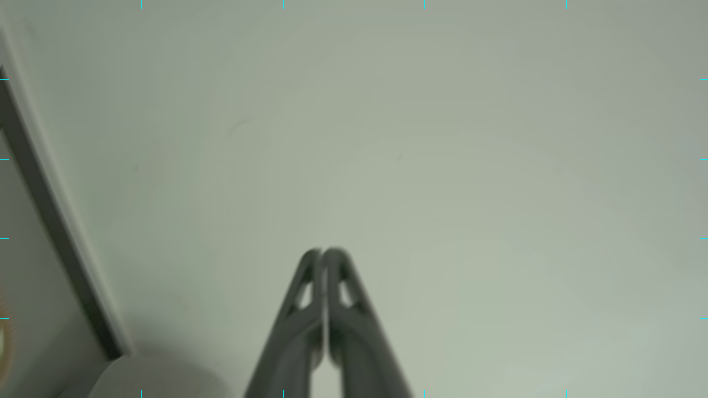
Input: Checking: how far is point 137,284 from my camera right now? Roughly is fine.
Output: 26 inches
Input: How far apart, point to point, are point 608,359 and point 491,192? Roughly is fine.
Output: 21 inches
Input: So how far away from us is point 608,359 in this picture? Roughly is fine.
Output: 32 inches
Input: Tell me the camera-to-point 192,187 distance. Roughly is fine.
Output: 23 inches
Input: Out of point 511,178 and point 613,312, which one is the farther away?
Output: point 613,312
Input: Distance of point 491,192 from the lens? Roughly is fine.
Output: 24 inches
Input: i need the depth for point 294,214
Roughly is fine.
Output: 24 inches
